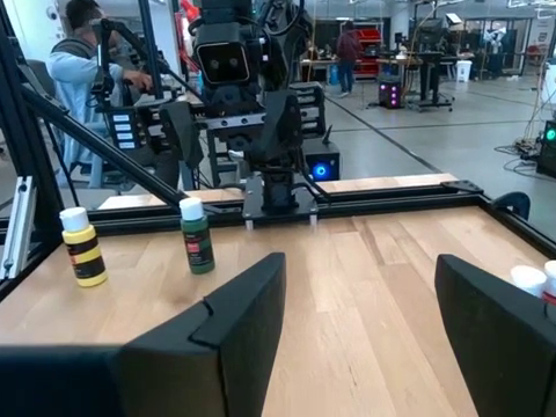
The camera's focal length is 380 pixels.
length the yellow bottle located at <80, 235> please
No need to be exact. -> 10 cm.
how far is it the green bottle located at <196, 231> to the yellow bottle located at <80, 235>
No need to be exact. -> 14 cm.
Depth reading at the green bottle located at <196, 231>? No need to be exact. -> 48 cm.
